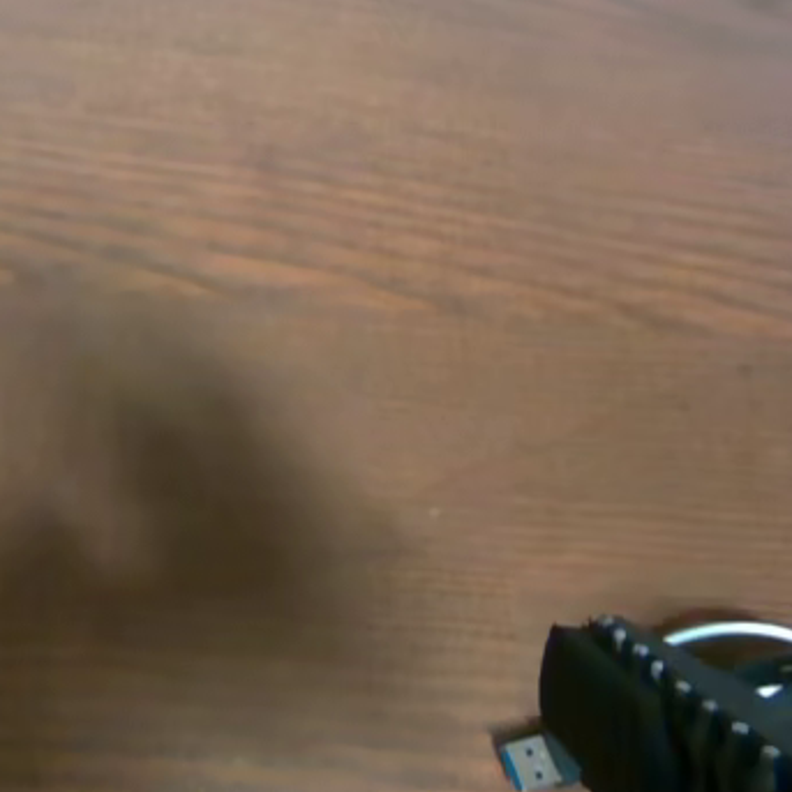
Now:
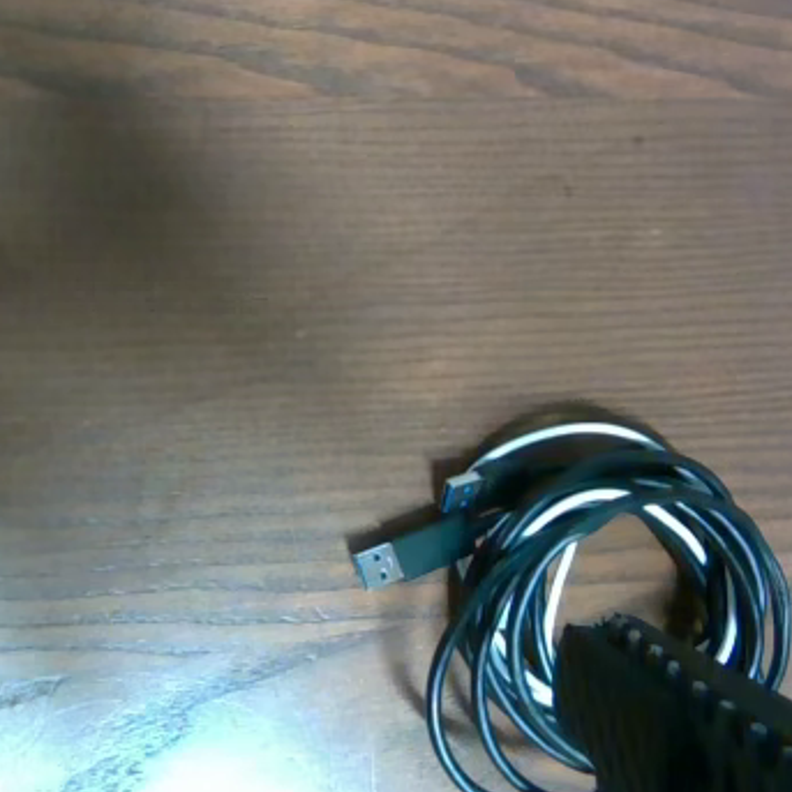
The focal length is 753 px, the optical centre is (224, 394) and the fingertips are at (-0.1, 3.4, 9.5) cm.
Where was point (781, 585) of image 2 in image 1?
out of view
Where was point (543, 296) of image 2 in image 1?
[676, 502]
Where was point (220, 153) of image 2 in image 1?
[356, 351]
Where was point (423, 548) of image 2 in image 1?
[568, 760]
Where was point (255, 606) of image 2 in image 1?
out of view
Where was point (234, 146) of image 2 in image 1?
[369, 347]
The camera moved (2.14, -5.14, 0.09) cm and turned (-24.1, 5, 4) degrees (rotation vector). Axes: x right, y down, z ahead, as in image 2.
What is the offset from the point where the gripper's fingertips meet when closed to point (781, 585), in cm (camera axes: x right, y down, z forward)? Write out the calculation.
In image 1: out of view, so can't triangulate
Estimated depth ≈ 24.5 cm
Right of the camera ≈ 18.4 cm
Down from the camera ≈ 6.3 cm
Offset = (right, down, depth) - fingertips = (18.4, 6.3, 24.5) - (-0.1, 3.4, 9.5) = (18.5, 2.9, 15.0) cm
Between the fingers? no
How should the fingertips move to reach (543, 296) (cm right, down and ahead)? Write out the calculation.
In image 1: (676, 502)
Lens distortion: small
Corrected for the turn = (676, 502) rotated by (24.1, -5, -4) degrees = (600, 151)
Disparity in y = 151 - 296 = -145 px
Pixels from centre = 151 - 394 = -243 px
Depth = (focal length × move down - pixels from centre × move ahead) / disparity = (753 × (-5.14) - (-243) × 0.09) / (-145) = (-3870.42 - (-21.87)) / (-145) = -3848.55 / (-145) = 26.5 cm
Right of the camera = (x - centre x) × depth / focal length = (543 - 224) × 26.5 / 753 = 11.2 cm
Down from the camera = (y - centre y) × depth / focal length = (296 - 394) × 26.5 / 753 = -3.4 cm
Offset = (right, down, depth) - fingertips = (11.2, -3.4, 26.5) - (-0.1, 3.4, 9.5) = (11.3, -6.8, 17.0) cm
Between the fingers? no
